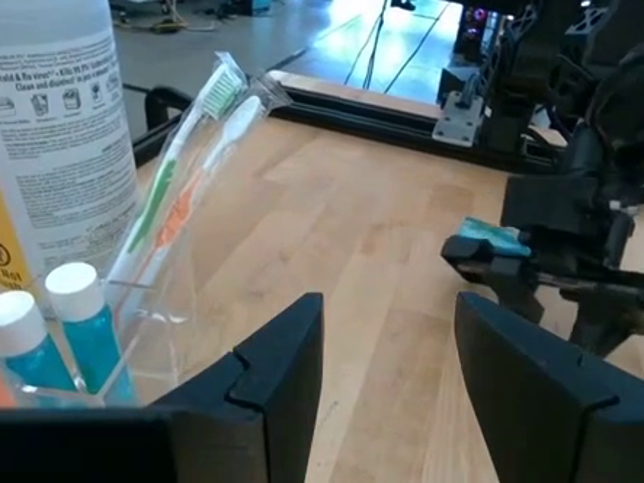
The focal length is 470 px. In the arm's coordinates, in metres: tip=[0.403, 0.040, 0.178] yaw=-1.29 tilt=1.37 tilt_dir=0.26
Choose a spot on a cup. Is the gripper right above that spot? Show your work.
Cup: at (162, 346)
Where the gripper would land: below the image
Offset right in the image ≈ -0.114 m
Offset up in the image ≈ 0.140 m
Image right, in the arm's axes = (cos(yaw), sin(yaw)) = (cos(-1.29), sin(-1.29)) = (0.277, -0.961)
Image up, in the arm's axes = (-sin(yaw), cos(yaw)) = (0.961, 0.277)
Move = offset right × image right + offset up × image up = -0.114 × (0.277, -0.961) + 0.140 × (0.961, 0.277) = (0.103, 0.148) m
Target = tip + move = (0.403, 0.040) + (0.103, 0.148) = (0.506, 0.188) m
Distance to move = √(0.103² + 0.148²) = 0.180 m
Lined up (within 0.02 m)? 0.180 ≥ 0.02, so no
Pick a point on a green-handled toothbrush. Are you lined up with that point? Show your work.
Green-handled toothbrush: at (154, 200)
Where the gripper would land: below the image
Offset right in the image ≈ -0.115 m
Offset up in the image ≈ 0.161 m
Image right, in the arm's axes = (cos(yaw), sin(yaw)) = (cos(-1.29), sin(-1.29)) = (0.277, -0.961)
Image up, in the arm's axes = (-sin(yaw), cos(yaw)) = (0.961, 0.277)
Move = offset right × image right + offset up × image up = -0.115 × (0.277, -0.961) + 0.161 × (0.961, 0.277) = (0.123, 0.155) m
Target = tip + move = (0.403, 0.040) + (0.123, 0.155) = (0.526, 0.195) m
Distance to move = √(0.123² + 0.155²) = 0.198 m
Lined up (within 0.02 m)? 0.198 ≥ 0.02, so no
